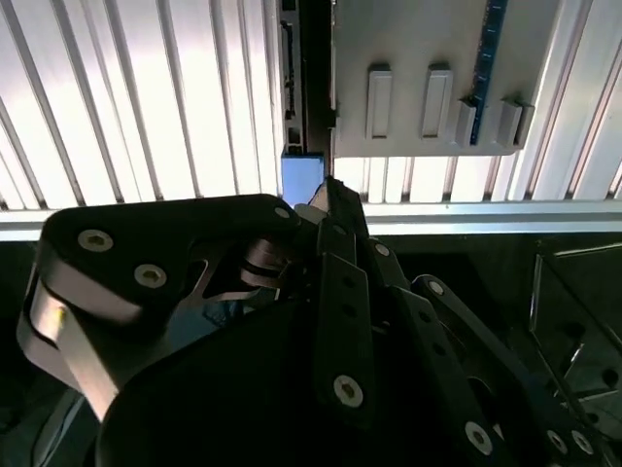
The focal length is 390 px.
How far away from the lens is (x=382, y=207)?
1.235ft

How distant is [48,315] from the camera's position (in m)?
0.077

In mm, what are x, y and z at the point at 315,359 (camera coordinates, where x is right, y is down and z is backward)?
(1, 23, -68)

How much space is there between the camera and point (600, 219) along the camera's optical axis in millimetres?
379

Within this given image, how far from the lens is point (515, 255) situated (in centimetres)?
136.9

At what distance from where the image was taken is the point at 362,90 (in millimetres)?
309

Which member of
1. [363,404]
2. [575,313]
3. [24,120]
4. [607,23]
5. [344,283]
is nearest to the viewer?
[363,404]

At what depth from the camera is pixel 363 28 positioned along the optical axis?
0.287 m

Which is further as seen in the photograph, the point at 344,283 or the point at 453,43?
the point at 453,43

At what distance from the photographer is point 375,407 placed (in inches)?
2.55

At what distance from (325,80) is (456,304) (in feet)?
0.362

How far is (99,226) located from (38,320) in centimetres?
2.5

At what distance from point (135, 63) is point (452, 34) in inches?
9.87

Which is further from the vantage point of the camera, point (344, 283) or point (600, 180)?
point (600, 180)

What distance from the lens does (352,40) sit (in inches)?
11.44

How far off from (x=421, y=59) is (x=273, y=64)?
0.116 m

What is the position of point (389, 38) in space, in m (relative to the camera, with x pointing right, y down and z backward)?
(0.060, -0.146, -0.289)

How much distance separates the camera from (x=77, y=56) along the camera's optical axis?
0.308 m

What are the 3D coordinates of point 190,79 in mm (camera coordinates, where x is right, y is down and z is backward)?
(-98, -125, -316)

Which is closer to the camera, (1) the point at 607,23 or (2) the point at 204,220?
(2) the point at 204,220

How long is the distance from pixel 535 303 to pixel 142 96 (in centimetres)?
134.1

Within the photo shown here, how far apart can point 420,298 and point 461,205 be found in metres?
0.298

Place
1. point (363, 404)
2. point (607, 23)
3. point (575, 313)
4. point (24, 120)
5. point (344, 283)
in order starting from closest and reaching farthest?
point (363, 404) < point (344, 283) < point (607, 23) < point (24, 120) < point (575, 313)
